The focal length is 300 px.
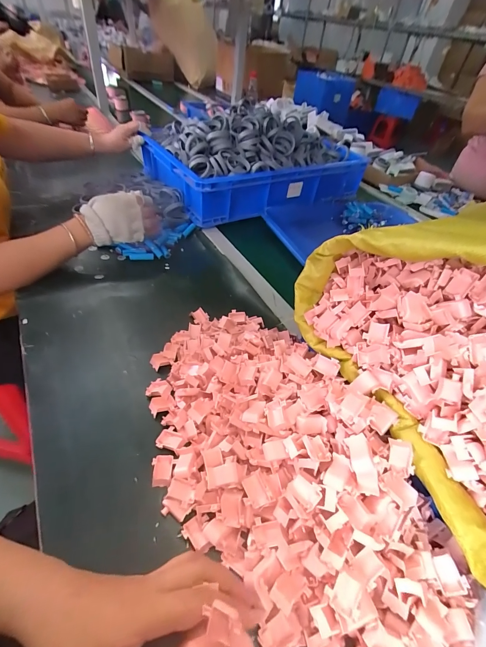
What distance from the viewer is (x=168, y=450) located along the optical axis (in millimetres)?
372

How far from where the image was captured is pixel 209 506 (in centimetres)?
32.0

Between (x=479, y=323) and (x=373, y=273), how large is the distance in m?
0.127

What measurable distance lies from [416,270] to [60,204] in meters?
0.842

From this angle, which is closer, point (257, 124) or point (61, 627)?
point (61, 627)

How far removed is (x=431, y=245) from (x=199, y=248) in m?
0.514

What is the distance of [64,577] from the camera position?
0.790 feet

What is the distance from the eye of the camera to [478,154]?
1.062m

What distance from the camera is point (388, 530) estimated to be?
0.282 meters

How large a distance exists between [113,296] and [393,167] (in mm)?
1111

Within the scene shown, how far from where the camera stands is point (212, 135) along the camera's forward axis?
0.771 metres

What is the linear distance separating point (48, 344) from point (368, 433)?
47.3 cm

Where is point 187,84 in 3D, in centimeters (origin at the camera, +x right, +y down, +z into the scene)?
(-37.1, -159.4, 203.3)

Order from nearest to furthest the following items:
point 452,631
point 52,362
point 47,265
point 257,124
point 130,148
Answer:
1. point 452,631
2. point 52,362
3. point 47,265
4. point 257,124
5. point 130,148

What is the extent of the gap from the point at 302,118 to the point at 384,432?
1.488 metres

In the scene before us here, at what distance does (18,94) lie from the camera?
117.0 cm

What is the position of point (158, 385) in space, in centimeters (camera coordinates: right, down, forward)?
(-12.1, 8.8, 43.5)

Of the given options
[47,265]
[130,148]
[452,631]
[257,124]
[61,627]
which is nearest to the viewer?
[61,627]

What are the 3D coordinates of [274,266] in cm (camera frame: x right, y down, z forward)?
(7.8, -13.9, 74.2)

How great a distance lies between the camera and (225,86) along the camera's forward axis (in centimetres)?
176.9

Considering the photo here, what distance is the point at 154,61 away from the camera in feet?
6.316

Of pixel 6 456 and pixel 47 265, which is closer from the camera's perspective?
pixel 47 265
